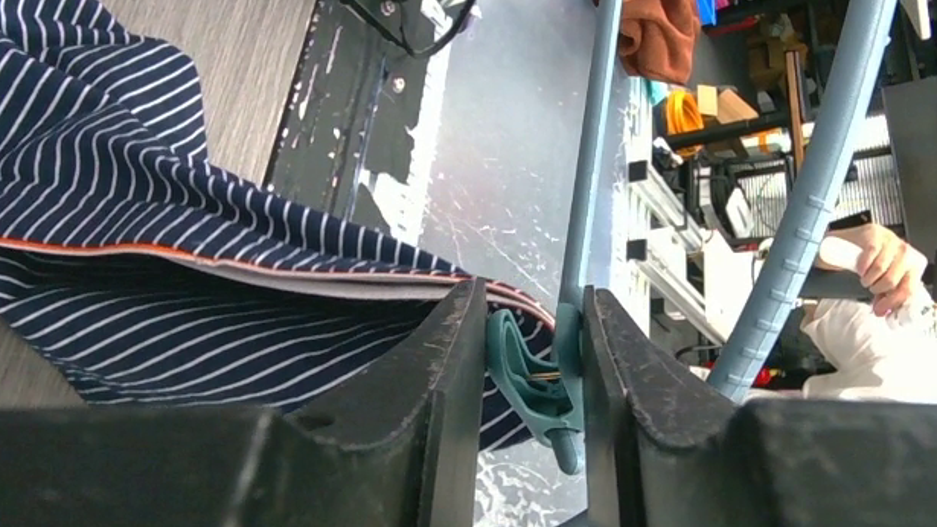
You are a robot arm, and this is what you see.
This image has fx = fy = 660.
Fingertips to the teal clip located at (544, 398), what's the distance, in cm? The gap from the gripper tips to the teal clip located at (544, 398) is around 2.2cm.
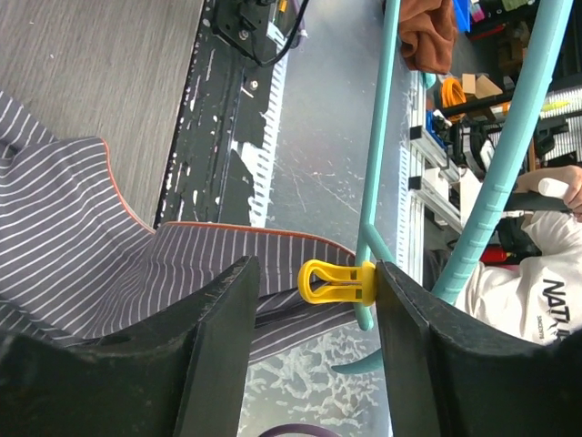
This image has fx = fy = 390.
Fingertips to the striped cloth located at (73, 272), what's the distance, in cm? The gap from the gripper tips to the striped cloth located at (73, 272) is around 21.2cm.
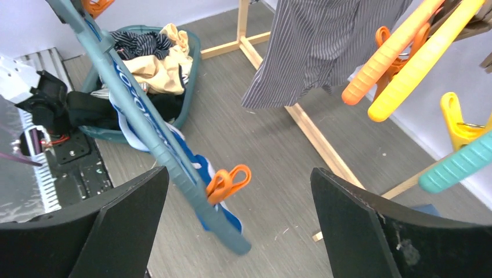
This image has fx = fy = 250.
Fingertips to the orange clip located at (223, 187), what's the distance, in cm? The gap from the gripper tips to the orange clip located at (223, 187) is around 5.2cm.
